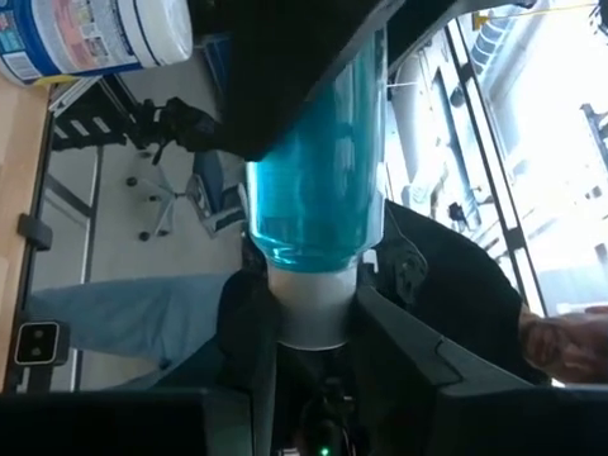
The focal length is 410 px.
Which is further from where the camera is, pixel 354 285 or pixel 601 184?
pixel 601 184

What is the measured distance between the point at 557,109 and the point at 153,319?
2735 mm

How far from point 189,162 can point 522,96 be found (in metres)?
2.373

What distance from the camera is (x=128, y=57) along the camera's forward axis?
443 millimetres

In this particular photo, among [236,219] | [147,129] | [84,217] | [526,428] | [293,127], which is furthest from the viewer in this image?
[236,219]

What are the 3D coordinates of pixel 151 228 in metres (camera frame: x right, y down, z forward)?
(-1.138, 0.005, 2.982)

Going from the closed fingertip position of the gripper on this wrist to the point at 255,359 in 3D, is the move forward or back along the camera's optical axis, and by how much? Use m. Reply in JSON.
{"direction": "back", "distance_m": 0.043}

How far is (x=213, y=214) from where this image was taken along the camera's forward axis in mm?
2906

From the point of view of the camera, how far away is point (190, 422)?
0.113ft

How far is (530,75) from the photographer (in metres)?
2.858

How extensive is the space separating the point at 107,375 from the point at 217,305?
164.0 centimetres

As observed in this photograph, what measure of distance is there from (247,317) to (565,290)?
2848mm

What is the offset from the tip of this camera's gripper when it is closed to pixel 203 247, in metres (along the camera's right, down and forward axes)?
(-0.885, 0.151, 3.416)

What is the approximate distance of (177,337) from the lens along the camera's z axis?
0.835 m

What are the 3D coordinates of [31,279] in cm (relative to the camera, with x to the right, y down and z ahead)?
(-32.2, 6.0, 45.9)

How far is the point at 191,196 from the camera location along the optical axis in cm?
290.0

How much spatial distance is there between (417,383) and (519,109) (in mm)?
3305

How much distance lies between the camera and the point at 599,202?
7.536ft

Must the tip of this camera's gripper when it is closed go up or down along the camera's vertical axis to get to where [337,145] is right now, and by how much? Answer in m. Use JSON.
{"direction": "up", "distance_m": 0.038}

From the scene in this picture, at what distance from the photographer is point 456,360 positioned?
0.068 meters

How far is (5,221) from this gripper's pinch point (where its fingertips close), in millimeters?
460

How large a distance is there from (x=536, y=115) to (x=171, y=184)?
2.515m

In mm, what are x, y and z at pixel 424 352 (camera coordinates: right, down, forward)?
(20, 21, 71)

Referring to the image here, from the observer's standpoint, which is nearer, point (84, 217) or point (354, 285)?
point (354, 285)

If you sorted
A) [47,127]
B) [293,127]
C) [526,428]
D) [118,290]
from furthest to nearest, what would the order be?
[118,290] → [47,127] → [293,127] → [526,428]

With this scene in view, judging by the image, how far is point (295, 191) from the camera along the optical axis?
92 millimetres

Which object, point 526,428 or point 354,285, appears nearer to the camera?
point 526,428
